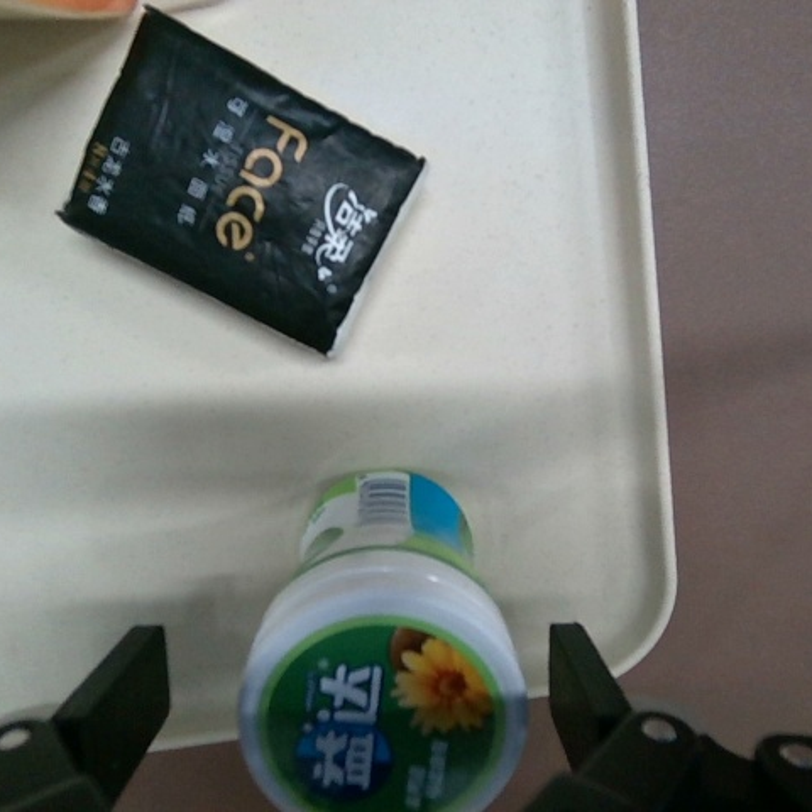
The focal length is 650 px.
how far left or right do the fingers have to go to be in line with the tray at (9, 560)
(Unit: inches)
4.5 in to the left, roughly.

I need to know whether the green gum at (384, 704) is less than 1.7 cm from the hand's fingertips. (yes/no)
no

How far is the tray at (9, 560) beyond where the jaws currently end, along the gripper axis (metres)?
0.045 m from the fingertips.

